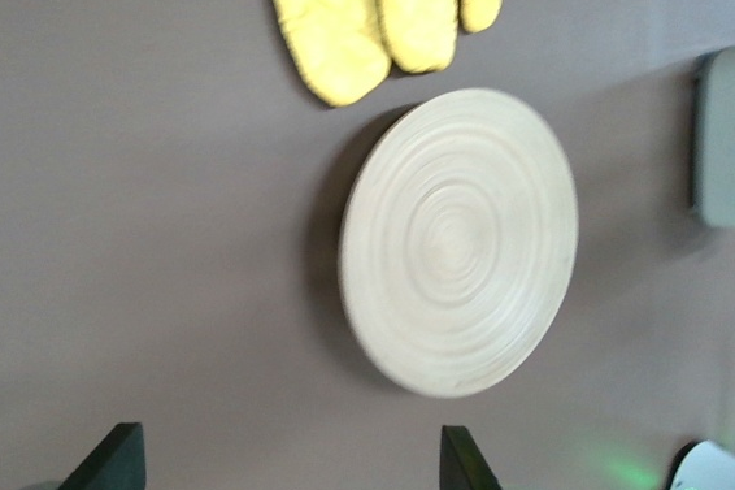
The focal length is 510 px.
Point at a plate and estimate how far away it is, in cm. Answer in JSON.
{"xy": [459, 239], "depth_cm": 51.2}
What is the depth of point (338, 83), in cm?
42.0
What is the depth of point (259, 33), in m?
0.403
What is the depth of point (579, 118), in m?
0.599
